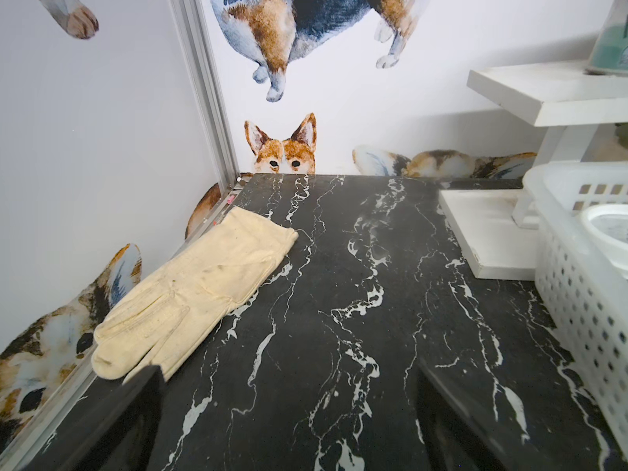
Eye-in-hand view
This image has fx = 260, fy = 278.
What's the depth of the surface at <479, 139> in this frame?
0.445 m.

Tell me which of the surface at <364, 31> and the surface at <318, 311> sits nearer to the lens.
The surface at <318, 311>.

The surface at <455, 182> is how far from the surface at <0, 212>?
0.556 m.

